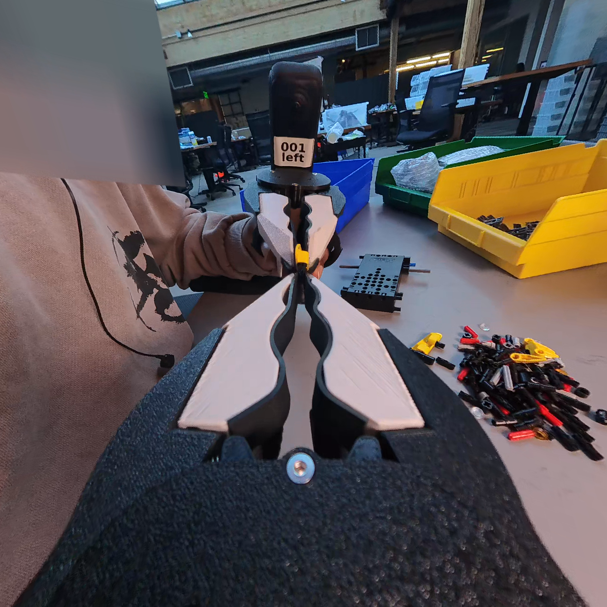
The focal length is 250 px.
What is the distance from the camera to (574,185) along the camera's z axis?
454mm

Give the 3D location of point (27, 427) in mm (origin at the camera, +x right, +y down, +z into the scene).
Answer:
(-153, 69, 142)

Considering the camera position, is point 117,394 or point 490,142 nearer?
point 117,394

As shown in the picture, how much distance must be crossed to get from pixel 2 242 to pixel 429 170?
1.897 feet

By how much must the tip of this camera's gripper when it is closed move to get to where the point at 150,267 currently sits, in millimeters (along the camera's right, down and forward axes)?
(-179, -28, 145)

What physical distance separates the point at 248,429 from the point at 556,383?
24.9 centimetres

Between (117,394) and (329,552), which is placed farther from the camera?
(117,394)

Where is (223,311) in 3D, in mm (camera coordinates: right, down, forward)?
(-114, 12, 364)

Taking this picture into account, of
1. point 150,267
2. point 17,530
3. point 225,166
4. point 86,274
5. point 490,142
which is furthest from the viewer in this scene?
point 225,166

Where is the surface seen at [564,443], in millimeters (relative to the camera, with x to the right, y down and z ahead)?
(174, 93, 170)

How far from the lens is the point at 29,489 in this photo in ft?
0.45

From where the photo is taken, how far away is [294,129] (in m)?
0.23

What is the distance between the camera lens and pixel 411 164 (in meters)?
0.49

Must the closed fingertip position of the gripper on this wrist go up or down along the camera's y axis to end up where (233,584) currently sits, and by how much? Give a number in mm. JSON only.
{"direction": "down", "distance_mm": 57}

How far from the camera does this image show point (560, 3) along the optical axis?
3932 mm

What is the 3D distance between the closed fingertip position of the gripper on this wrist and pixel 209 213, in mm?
298

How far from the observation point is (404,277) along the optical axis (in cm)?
36.4

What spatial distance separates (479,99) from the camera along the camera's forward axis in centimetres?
302.0

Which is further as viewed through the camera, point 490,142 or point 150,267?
point 490,142

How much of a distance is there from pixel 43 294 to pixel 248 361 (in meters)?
0.18

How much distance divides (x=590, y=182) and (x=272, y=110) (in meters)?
0.58

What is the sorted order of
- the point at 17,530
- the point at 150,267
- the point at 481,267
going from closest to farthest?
the point at 17,530
the point at 150,267
the point at 481,267

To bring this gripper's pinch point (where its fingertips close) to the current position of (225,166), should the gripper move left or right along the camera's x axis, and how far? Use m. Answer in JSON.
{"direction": "left", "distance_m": 1.341}

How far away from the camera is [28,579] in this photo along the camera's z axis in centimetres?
12.9

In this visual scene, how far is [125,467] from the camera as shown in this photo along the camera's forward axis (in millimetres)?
55

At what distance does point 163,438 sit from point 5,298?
0.16 meters

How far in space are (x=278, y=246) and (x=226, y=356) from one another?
10.7 centimetres
